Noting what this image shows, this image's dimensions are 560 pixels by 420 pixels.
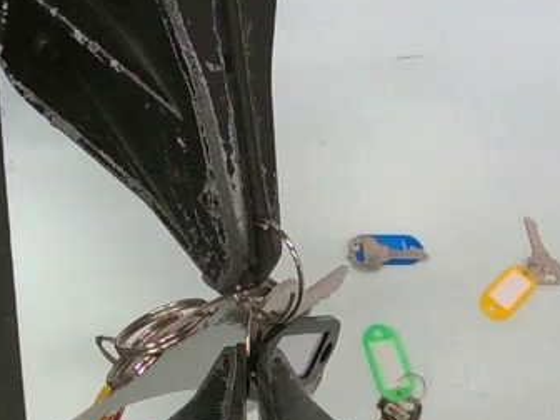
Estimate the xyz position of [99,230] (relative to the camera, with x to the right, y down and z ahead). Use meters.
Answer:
(-0.112, 0.013, 0.403)

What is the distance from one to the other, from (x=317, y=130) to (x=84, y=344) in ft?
0.74

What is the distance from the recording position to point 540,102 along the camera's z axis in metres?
0.54

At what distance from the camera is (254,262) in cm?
13.9

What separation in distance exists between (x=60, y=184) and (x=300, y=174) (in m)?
0.16

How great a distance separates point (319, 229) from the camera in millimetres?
431

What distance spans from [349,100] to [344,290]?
161 mm

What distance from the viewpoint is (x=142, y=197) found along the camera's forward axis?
15.0cm

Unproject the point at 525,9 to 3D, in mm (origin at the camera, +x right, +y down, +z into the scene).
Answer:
(215, -174, 601)

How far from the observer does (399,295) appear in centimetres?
41.3

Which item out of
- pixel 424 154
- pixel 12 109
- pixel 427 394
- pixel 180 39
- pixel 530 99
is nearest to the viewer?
pixel 180 39

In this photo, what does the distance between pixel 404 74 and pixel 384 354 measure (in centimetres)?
24.0

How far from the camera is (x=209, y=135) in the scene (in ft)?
0.43

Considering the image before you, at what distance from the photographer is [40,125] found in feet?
1.44

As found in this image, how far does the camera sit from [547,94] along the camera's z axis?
0.54 metres

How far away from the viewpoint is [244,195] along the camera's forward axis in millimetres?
135

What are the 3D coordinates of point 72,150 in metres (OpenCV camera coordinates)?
(-0.137, -0.038, 0.433)

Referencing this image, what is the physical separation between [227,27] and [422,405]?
0.30m

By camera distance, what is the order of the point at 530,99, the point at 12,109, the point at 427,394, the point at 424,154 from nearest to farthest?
the point at 427,394, the point at 12,109, the point at 424,154, the point at 530,99

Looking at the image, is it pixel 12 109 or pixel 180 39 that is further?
pixel 12 109

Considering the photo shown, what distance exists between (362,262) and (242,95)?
0.979ft

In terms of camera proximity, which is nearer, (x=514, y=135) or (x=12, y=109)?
(x=12, y=109)

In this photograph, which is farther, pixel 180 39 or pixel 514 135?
pixel 514 135
